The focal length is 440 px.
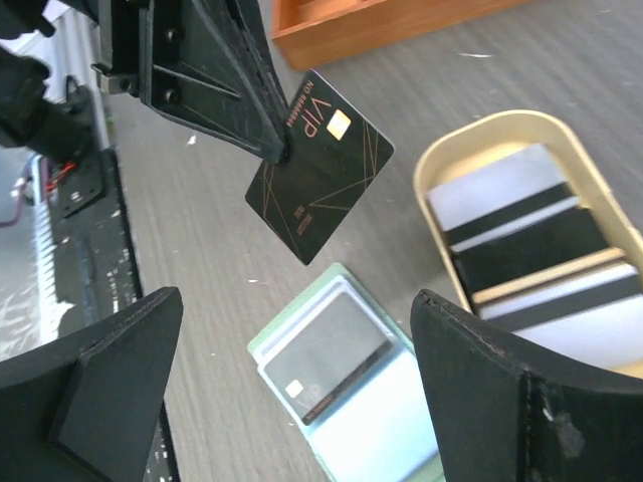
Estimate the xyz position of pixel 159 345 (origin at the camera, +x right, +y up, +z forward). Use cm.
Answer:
(-4.7, -3.1, 12.4)

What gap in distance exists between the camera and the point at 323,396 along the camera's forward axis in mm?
308

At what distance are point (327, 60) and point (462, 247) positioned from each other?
0.795 ft

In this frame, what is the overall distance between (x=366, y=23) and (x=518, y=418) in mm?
388

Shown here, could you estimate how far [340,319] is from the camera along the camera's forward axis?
0.321 metres

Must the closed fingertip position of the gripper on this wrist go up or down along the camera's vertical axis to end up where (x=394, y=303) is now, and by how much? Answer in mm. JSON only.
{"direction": "down", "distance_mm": 27}

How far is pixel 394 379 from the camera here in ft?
0.978

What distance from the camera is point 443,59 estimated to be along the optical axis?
38.5cm

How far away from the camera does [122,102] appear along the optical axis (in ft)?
1.803

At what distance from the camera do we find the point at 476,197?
0.316 metres

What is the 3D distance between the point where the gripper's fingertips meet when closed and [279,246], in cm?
23.5

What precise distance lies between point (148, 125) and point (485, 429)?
51.9 cm

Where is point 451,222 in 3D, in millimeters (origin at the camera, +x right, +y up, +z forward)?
(93, 13, 317)

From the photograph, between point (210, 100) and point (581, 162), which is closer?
point (210, 100)

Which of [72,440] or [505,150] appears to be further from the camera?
[505,150]

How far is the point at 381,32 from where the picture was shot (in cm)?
40.2

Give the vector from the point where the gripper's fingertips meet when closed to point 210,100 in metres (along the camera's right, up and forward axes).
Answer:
(-0.046, 0.091, 0.070)

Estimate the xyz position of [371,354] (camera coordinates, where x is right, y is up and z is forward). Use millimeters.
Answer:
(35, -81, 307)

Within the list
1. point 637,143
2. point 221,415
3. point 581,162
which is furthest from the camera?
point 221,415

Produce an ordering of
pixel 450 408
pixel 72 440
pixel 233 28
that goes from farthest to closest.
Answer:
pixel 233 28 → pixel 450 408 → pixel 72 440

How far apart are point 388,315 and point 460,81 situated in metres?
0.206

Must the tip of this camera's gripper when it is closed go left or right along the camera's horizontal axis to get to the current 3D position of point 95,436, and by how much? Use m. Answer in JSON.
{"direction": "left", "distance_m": 0.036}

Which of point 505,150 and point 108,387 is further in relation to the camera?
point 505,150

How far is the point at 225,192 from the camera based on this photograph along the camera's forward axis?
428 mm

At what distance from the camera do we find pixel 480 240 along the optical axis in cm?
30.2

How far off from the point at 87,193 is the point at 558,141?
47.7 centimetres

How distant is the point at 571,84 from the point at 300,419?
1.047 feet
